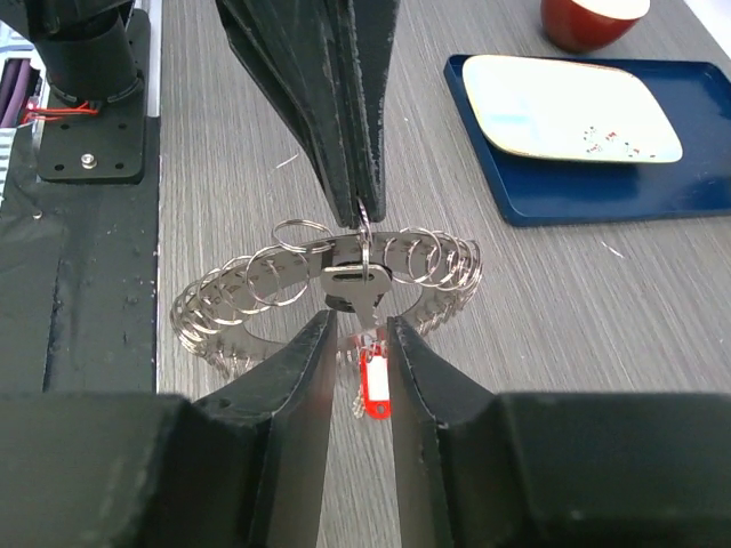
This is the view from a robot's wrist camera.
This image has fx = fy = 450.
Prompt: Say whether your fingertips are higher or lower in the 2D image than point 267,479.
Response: Higher

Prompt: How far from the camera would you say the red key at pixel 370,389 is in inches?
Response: Approx. 11.4 in

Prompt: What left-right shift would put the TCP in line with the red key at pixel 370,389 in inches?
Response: Right by 0.2 in

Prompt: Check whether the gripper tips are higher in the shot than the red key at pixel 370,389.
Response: Yes

